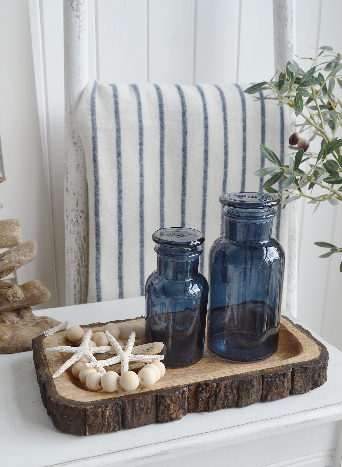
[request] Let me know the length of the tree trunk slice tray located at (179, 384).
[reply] The longest side of the tree trunk slice tray located at (179, 384) is approximately 335 millimetres.
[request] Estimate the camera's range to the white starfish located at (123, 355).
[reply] The depth of the white starfish located at (123, 355) is 723 millimetres.
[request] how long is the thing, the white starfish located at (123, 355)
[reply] The estimate for the length of the white starfish located at (123, 355) is 93 millimetres.
